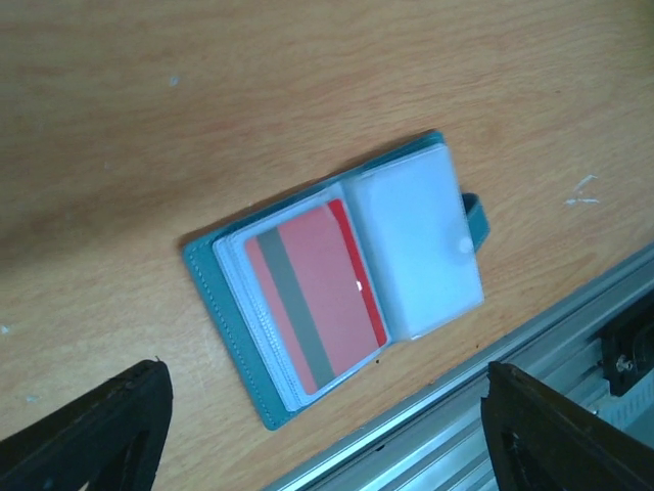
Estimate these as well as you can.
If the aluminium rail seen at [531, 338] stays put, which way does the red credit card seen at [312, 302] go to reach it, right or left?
Right.
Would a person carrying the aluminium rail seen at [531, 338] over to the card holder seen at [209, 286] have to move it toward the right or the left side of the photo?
Left.
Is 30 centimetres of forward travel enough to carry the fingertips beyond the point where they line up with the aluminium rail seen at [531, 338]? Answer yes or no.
Yes.
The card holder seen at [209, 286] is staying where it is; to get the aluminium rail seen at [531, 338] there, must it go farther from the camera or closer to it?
Closer.
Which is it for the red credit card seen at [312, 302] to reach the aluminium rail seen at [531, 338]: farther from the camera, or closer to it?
Farther.
